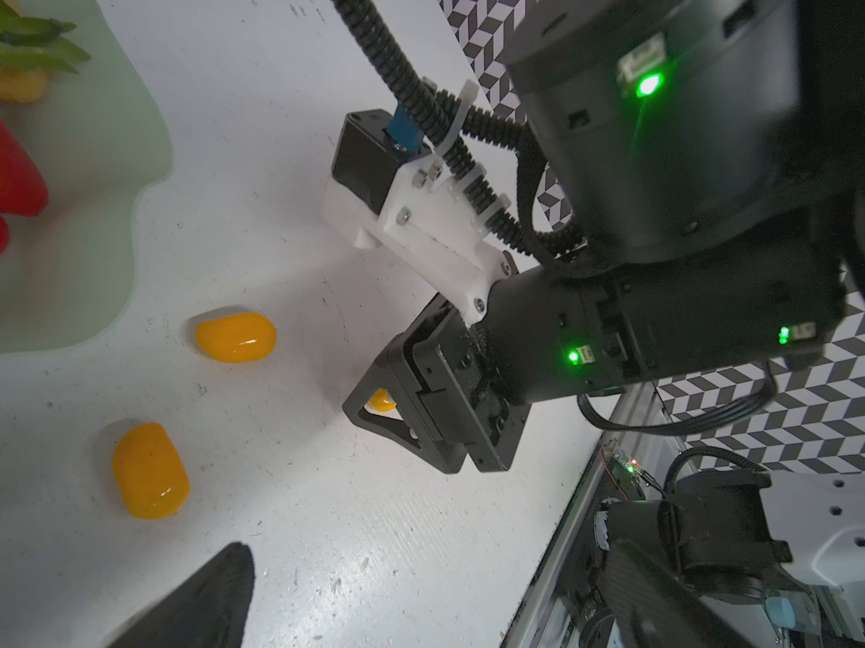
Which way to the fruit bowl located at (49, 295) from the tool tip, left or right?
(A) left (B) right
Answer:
(A) left
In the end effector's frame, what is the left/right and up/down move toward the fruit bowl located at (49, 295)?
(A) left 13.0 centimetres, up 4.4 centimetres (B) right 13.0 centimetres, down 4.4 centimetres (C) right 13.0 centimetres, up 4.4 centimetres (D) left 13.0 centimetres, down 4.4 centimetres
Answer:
(A) left 13.0 centimetres, up 4.4 centimetres
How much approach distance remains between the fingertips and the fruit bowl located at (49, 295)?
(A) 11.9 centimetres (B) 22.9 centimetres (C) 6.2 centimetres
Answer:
(C) 6.2 centimetres
